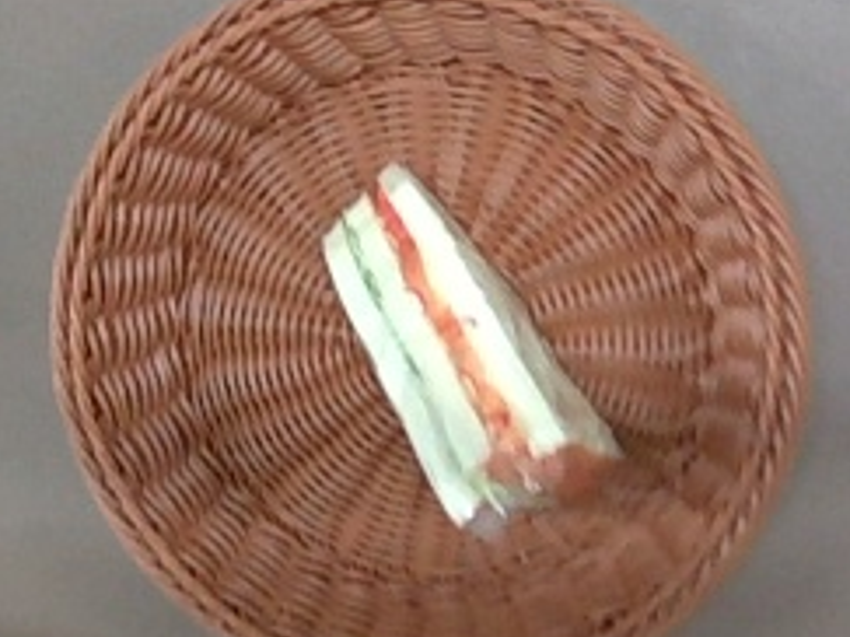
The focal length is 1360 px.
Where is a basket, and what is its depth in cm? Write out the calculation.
Location: (194, 509)
Opposite edges: (120, 105), (740, 548)
Span in pixels = sqrt((740 - 120)^2 + (548 - 105)^2) = 762 px
Real span ≈ 29.1 cm
Depth = focal length * real span / span in pixels = 1360 * 29.1 / 762 = 51.9 cm
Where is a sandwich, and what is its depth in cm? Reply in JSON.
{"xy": [466, 355], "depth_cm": 48.0}
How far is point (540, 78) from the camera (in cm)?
53.9
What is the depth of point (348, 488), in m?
0.576
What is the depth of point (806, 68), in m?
0.551
